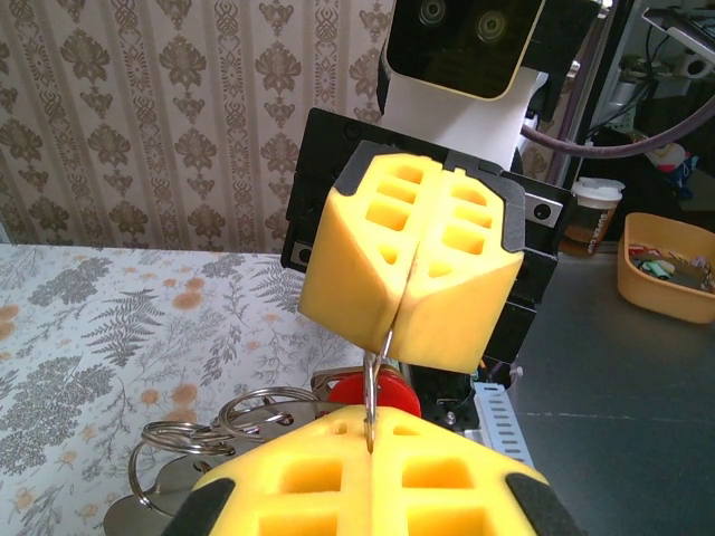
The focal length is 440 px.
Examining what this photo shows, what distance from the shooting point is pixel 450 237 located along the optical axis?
0.355 feet

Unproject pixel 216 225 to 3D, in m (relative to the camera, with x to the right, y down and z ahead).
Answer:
(-0.268, -0.081, 0.802)

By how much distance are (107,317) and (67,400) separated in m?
0.143

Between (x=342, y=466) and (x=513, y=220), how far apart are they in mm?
79

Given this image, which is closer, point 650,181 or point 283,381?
point 283,381

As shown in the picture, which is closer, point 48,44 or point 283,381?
point 283,381

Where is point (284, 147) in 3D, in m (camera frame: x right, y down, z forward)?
(-0.128, -0.200, 0.720)

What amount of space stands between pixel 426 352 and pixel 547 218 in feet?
0.301

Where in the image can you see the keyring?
(368,392)

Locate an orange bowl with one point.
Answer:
[670, 274]

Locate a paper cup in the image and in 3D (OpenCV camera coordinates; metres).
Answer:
[592,213], at (0.411, -0.097, 0.768)

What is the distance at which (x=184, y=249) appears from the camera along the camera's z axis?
833mm

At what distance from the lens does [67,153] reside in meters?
0.718

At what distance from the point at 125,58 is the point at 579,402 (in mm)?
790

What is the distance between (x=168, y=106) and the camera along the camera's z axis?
2.225 ft

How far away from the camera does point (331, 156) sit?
0.157m

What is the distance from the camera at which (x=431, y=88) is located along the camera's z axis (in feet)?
0.500

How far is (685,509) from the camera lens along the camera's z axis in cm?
43.7

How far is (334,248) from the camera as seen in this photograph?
10.1 centimetres

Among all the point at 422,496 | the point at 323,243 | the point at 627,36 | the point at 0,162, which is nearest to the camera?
the point at 422,496
